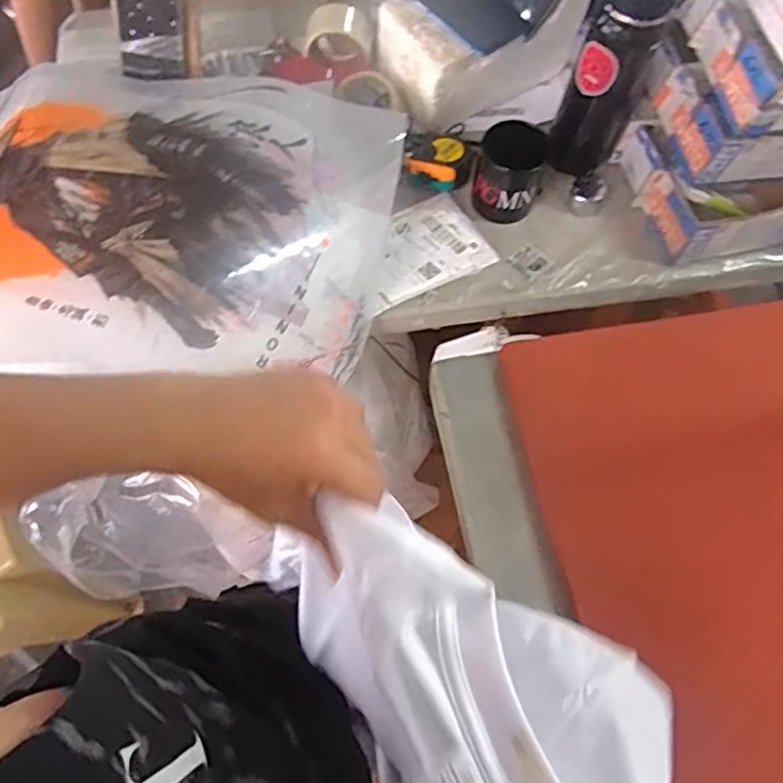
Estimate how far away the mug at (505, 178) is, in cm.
78.9
